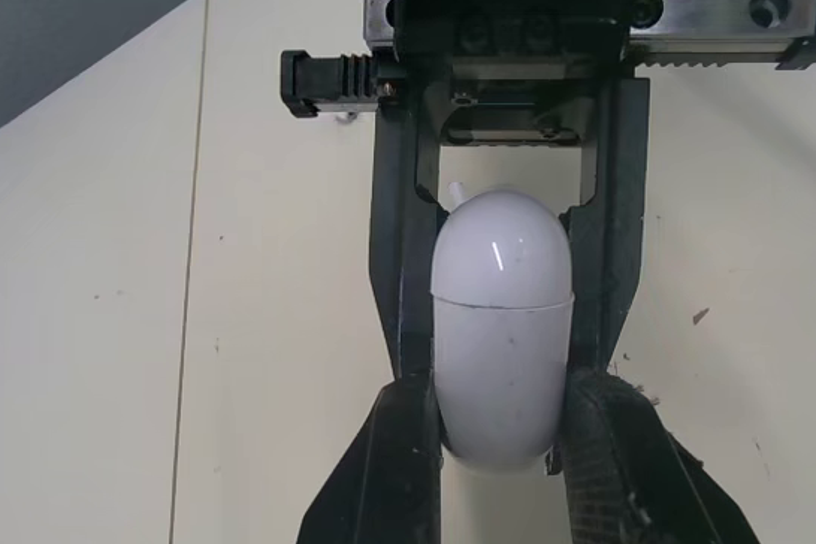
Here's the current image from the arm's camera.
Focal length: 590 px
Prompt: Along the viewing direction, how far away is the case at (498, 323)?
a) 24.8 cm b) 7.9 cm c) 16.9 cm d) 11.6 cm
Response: b

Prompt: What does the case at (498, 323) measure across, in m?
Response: 0.019 m

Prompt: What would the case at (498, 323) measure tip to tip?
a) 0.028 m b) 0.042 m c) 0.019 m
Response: b

